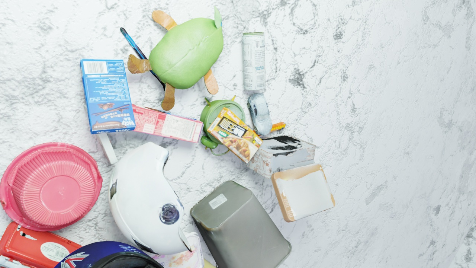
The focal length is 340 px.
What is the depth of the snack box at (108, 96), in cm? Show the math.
Endpoints: (102, 59), (113, 131)
Real size ≈ 14.9 cm
Size in pixels = sqrt((113 - 102)^2 + (131 - 59)^2) = 73 px
Distance from the camera = focal length * real size / size in pixels = 340 * 14.9 / 73 = 69.4 cm
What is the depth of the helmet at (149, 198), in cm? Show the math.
Endpoints: (141, 144), (171, 254)
Real size ≈ 25.0 cm
Size in pixels = sqrt((171 - 141)^2 + (254 - 144)^2) = 114 px
Distance from the camera = focal length * real size / size in pixels = 340 * 25.0 / 114 = 74.6 cm
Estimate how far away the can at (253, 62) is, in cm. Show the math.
Endpoints: (253, 32), (254, 91)
Real size ≈ 15.6 cm
Size in pixels = sqrt((254 - 253)^2 + (91 - 32)^2) = 59 px
Distance from the camera = focal length * real size / size in pixels = 340 * 15.6 / 59 = 89.9 cm
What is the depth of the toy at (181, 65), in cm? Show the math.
Endpoints: (164, 12), (164, 110)
Real size ≈ 22.2 cm
Size in pixels = 110 - 12 = 98 px
Distance from the camera = focal length * real size / size in pixels = 340 * 22.2 / 98 = 77.0 cm
